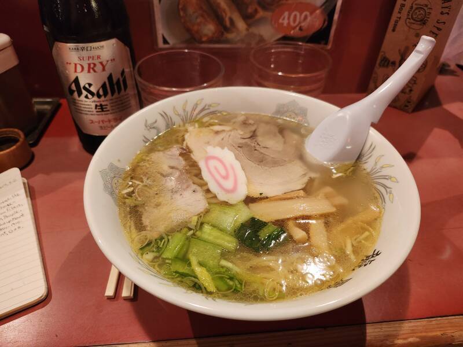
How wide must the gripper open to fit around the sliced chashu pork at pixel (x=257, y=154)?
A: 3 centimeters
B: 1 centimeter
C: 5 centimeters
=> C
Could you figure out which of the white plastic soup spoon at pixel (x=362, y=114) and the glass tumbler at pixel (x=176, y=73) is farther away?
A: the white plastic soup spoon
B: the glass tumbler
=> B
